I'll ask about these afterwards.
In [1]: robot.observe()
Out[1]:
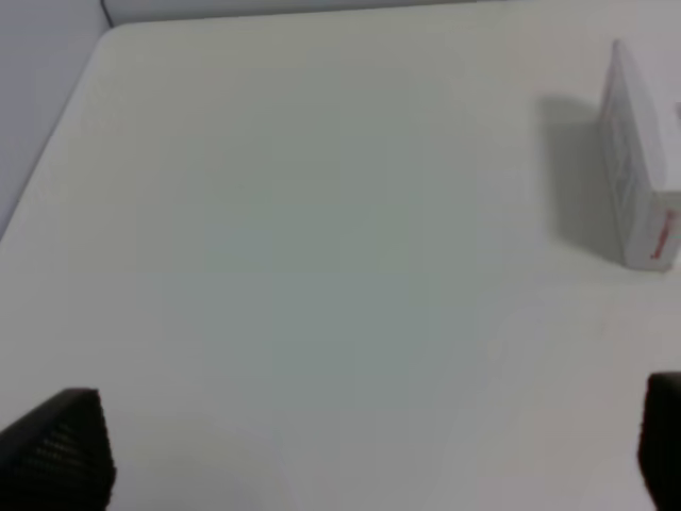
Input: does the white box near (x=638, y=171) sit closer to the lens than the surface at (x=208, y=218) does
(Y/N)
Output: Y
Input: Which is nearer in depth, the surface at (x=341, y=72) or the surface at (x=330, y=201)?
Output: surface at (x=330, y=201)
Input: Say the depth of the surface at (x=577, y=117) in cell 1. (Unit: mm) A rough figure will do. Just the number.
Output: 511
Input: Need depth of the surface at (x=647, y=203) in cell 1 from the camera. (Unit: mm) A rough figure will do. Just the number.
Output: 370
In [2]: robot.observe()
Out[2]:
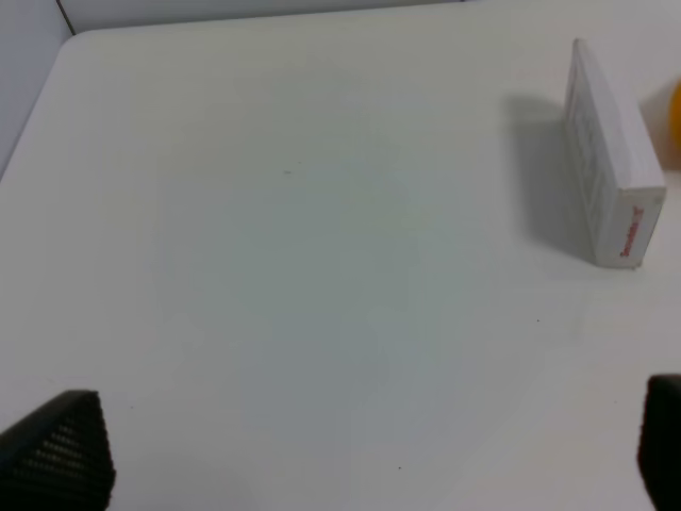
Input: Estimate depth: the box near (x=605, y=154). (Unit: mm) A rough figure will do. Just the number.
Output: 388
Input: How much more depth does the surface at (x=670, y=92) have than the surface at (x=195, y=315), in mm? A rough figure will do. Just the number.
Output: 101
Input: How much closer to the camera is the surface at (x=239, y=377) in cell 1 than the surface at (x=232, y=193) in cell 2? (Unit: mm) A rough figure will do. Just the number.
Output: 105
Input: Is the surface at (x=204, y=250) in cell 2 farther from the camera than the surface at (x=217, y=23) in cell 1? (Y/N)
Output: N
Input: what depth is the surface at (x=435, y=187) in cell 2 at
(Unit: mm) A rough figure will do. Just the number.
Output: 476
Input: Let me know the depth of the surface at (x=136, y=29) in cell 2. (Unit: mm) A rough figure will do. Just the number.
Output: 663
